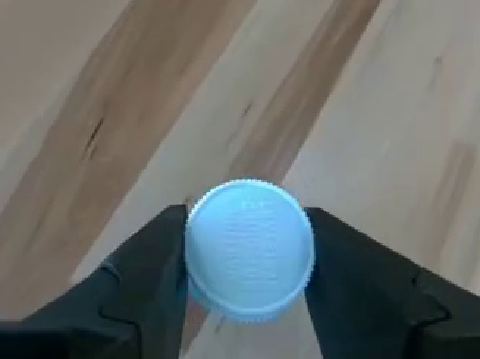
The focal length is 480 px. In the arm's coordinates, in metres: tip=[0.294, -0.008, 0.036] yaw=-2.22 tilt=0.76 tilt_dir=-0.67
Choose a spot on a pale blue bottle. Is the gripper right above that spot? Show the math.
Pale blue bottle: pixel (248, 251)
Going straight down, the gripper lands at: (252, 230)
Error right in the image ≈ -0.002 m
Error up in the image ≈ -0.008 m
Image right, in the arm's axes = (cos(yaw), sin(yaw)) = (cos(-2.22), sin(-2.22)) = (-0.605, -0.797)
Image up, in the arm's axes = (-sin(yaw), cos(yaw)) = (0.797, -0.605)
Move = error right * image right + error up * image up = -0.002 * (-0.605, -0.797) + (-0.008) * (0.797, -0.605) = (-0.005, 0.006) m
Goal = tip + move = (0.294, -0.008) + (-0.005, 0.006) = (0.289, -0.002) m
Distance to move = sqrt((-0.005)^2 + 0.006^2) = 0.008 m
Lined up (within 0.02 m)? 0.008 < 0.02, so yes
